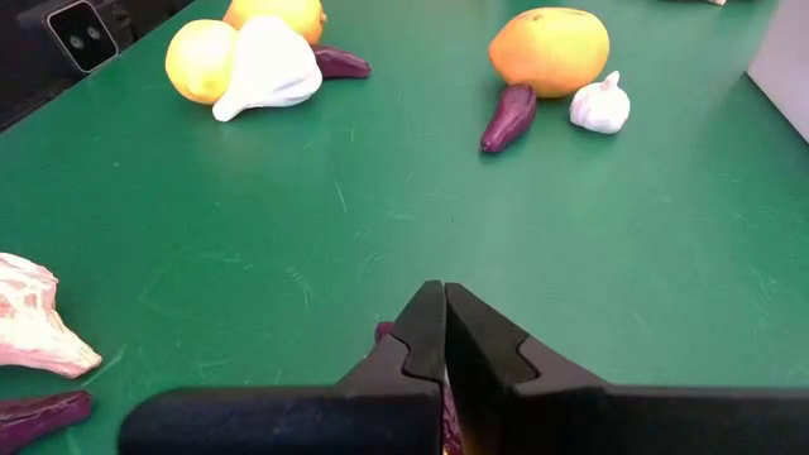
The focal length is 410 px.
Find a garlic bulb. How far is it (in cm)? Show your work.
Location: (599, 108)
Edge pixels: (588, 85), (613, 133)
Size in the image = √((613 - 588)² + (133 - 85)²) = 54 px
Real size ≈ 3.4 cm
Depth = focal length · real size / size in the image = 410 · 3.4 / 54 = 25.8 cm
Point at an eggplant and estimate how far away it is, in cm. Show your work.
Location: (515, 111)
Edge pixels: (494, 113), (527, 127)
Size in the image = √((527 - 494)² + (127 - 113)²) = 36 px
Real size ≈ 2.2 cm
Depth = focal length · real size / size in the image = 410 · 2.2 / 36 = 25.1 cm
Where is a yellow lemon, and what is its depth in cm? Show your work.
Location: (204, 42)
Edge pixels: (167, 55), (232, 65)
Size in the image = √((232 - 167)² + (65 - 55)²) = 66 px
Real size ≈ 3.9 cm
Depth = focal length · real size / size in the image = 410 · 3.9 / 66 = 24.2 cm
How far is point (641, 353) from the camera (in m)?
0.17
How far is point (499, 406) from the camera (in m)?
0.06
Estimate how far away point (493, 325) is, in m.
0.08
